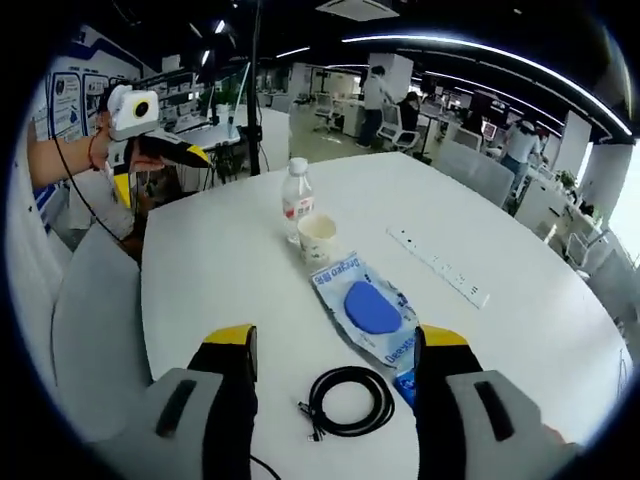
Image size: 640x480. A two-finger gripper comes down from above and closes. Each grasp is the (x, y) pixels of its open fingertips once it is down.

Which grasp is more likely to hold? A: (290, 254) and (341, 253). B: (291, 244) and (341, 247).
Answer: B

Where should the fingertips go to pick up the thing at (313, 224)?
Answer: [[292, 236], [340, 238]]

